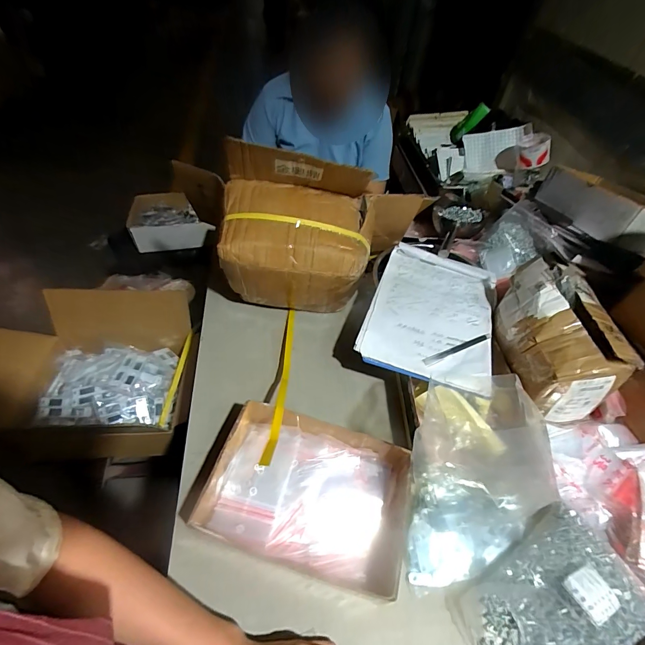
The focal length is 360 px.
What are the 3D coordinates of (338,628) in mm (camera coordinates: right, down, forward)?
(19, 364, 426)

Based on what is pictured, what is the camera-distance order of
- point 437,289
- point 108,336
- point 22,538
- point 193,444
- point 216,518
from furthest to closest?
1. point 108,336
2. point 437,289
3. point 193,444
4. point 216,518
5. point 22,538

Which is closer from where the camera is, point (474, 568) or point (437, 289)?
point (474, 568)

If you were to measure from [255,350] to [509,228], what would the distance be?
23.69 inches

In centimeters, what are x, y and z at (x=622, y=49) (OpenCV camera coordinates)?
(71.0, -64.8, 85.2)

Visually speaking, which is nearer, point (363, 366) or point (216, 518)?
point (216, 518)

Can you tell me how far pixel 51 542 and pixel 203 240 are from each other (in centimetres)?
93.8

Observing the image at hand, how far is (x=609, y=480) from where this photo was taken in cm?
53.4

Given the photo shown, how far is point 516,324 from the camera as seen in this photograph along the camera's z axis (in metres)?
0.595

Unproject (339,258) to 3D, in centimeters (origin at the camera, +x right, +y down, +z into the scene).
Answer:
(2.9, -10.6, 59.7)

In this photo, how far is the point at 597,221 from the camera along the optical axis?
2.424ft

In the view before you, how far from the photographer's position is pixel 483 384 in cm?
56.3

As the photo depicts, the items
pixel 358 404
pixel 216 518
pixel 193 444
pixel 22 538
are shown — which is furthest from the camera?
pixel 358 404

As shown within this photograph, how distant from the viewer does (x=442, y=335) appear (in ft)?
2.049

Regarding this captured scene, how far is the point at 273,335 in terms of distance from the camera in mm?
672

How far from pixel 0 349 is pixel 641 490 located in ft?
3.873

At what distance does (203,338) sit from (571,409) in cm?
63.9

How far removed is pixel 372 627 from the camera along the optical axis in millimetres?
429

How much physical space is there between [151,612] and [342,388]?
384mm

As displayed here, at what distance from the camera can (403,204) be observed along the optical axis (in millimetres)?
676

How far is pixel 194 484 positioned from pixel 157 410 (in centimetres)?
33.2

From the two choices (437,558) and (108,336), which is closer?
(437,558)

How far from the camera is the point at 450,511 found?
499 millimetres
